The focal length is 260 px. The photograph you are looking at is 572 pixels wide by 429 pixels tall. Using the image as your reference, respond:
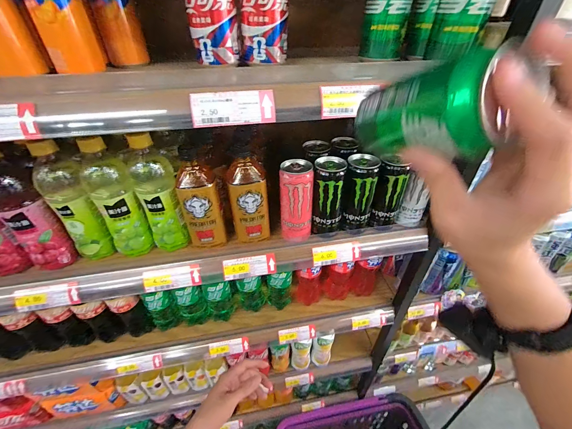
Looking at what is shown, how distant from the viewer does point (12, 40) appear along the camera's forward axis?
0.314 metres

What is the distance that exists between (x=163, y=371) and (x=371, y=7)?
3.114 ft

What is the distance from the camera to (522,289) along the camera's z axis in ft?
0.710

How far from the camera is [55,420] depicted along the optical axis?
2.409 ft

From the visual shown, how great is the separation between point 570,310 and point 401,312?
0.524 m

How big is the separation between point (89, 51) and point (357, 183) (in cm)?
42.1

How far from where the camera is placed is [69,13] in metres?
0.307

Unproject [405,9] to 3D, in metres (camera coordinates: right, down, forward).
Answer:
(0.166, -0.285, 0.363)

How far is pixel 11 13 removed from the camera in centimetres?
30.7

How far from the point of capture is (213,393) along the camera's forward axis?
18.51 inches

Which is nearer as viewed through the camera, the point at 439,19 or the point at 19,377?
the point at 439,19

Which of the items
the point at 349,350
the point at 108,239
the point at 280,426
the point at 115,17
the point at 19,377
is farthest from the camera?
the point at 280,426

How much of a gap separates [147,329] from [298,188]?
1.723ft

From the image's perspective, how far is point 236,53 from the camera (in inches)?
14.57

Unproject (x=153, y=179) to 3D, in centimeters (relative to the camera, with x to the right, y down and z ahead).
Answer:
(-20.5, -5.4, 40.2)

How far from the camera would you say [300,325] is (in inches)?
25.68

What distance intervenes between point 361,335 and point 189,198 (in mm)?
756

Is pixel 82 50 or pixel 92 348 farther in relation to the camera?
pixel 92 348

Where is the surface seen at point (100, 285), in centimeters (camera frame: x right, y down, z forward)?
(-31.2, 11.9, 43.9)

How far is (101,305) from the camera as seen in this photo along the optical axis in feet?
1.795

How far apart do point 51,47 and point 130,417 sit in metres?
0.989

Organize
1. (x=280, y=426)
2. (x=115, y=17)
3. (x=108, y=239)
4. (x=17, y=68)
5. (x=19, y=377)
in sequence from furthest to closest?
(x=280, y=426) > (x=19, y=377) > (x=108, y=239) > (x=115, y=17) > (x=17, y=68)
